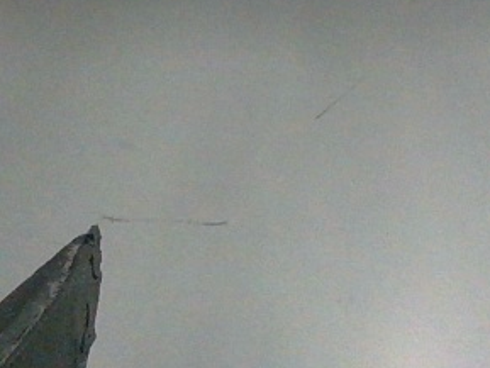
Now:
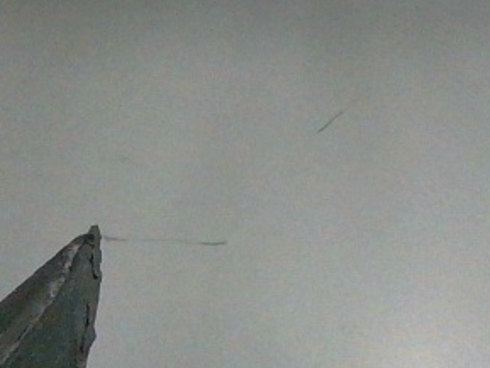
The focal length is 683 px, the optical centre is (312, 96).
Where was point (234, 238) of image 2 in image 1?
[234, 223]
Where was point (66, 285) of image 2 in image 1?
on the gripper
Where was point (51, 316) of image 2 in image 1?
on the gripper
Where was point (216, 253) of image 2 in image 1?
[216, 238]
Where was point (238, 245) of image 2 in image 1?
[238, 230]
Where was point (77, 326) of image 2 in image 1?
on the gripper
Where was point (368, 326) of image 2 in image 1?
[365, 307]
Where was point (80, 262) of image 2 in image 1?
on the gripper
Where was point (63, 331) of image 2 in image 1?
on the gripper
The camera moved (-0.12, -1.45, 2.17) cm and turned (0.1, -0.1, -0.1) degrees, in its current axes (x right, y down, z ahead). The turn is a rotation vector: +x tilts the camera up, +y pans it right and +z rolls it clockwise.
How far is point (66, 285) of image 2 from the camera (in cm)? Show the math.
Match in image 1: it moves with the camera, so can't triangulate
Estimated depth ≈ 8.6 cm
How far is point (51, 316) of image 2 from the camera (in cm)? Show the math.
Match in image 1: it moves with the camera, so can't triangulate
Estimated depth ≈ 8.2 cm
